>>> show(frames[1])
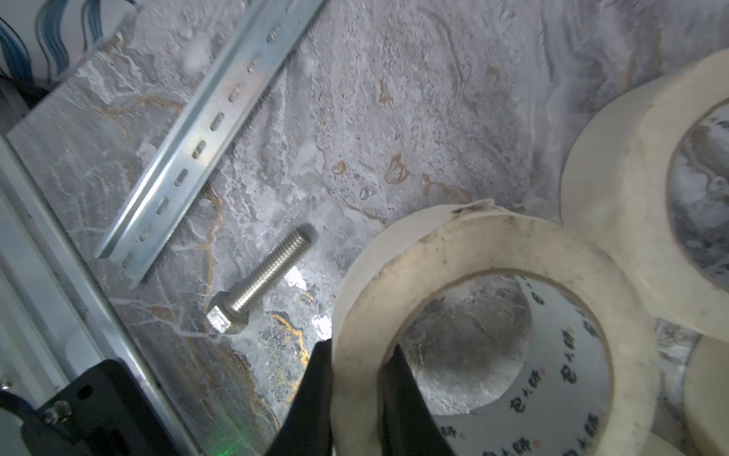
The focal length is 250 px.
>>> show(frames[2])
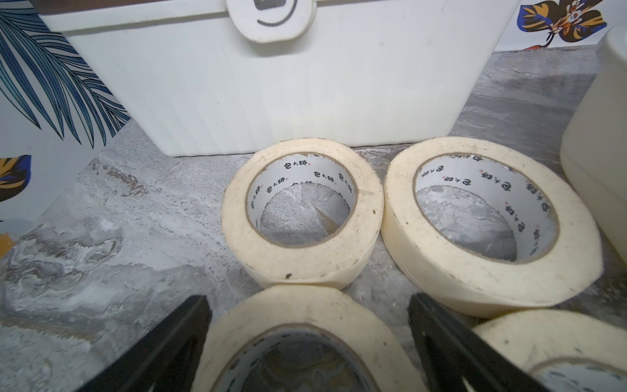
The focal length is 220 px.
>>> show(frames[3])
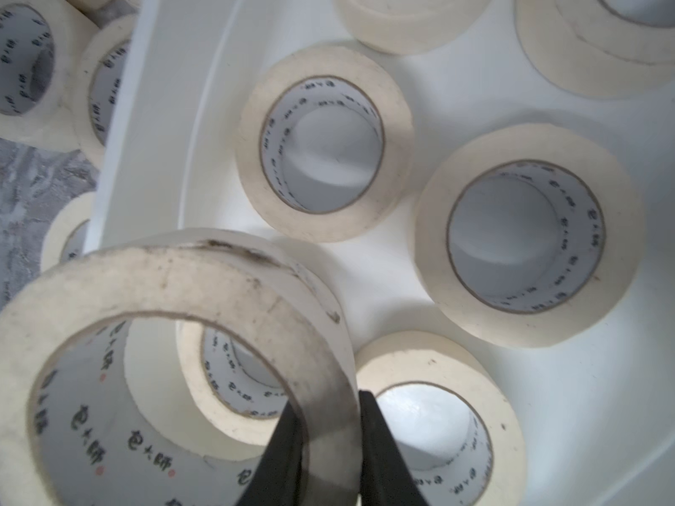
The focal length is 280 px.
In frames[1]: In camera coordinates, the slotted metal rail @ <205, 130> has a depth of 15.2 cm.
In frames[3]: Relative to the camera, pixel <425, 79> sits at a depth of 20.2 cm.
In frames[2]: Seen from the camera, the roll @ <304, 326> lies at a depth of 10.7 cm.
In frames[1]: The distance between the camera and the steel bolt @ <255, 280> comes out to 14.1 cm.
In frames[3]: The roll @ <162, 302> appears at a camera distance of 7.1 cm.
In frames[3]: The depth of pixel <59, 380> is 8.6 cm.
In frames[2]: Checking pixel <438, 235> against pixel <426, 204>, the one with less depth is pixel <438, 235>.
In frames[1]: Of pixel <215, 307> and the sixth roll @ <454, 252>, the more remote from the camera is pixel <215, 307>.
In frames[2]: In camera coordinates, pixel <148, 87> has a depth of 17.7 cm.
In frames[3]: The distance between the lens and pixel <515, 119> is 19.4 cm.
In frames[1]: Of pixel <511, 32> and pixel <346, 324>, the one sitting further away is pixel <511, 32>.
